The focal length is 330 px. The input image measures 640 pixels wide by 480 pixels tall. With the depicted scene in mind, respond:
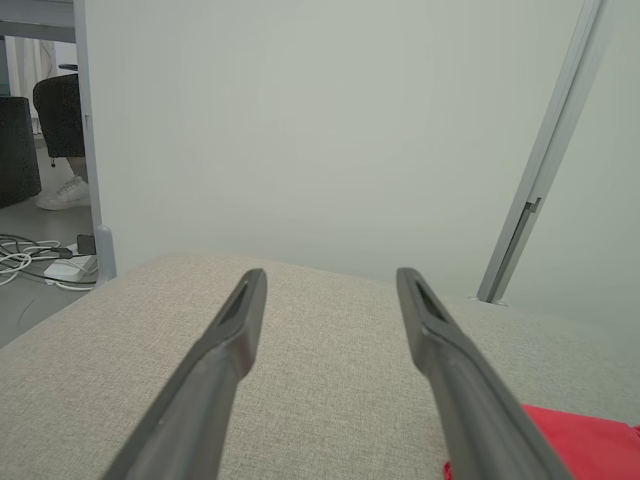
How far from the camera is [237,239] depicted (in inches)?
31.10

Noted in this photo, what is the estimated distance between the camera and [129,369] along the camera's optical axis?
28.5 cm

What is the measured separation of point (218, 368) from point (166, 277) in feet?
1.356

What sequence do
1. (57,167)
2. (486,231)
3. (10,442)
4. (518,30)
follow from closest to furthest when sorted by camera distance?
(10,442) < (518,30) < (486,231) < (57,167)

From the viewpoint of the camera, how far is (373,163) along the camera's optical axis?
0.686 meters

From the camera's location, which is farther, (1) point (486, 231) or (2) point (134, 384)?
(1) point (486, 231)

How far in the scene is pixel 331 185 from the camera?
71.5 cm

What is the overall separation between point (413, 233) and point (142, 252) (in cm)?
66.3

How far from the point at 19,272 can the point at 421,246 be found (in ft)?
4.250

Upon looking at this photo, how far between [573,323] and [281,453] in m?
0.464

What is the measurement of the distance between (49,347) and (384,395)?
0.301 meters

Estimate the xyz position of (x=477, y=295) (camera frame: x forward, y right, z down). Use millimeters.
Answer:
(774, 379, 133)

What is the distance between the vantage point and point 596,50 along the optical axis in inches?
21.75

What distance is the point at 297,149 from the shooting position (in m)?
0.693

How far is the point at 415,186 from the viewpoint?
2.275ft

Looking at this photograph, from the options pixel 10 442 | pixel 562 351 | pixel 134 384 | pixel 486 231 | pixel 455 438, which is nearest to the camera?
pixel 455 438

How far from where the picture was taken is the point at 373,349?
33.7 cm

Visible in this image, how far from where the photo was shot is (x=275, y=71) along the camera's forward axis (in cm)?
63.8

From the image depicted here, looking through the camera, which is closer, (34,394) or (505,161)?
(34,394)

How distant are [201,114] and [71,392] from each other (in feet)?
1.874

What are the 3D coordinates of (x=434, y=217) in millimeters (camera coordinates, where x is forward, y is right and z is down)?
(714, 252, -50)

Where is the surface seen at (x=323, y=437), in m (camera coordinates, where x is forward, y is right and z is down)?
(0.244, 0.003, 0.146)

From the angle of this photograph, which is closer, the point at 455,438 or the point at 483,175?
the point at 455,438
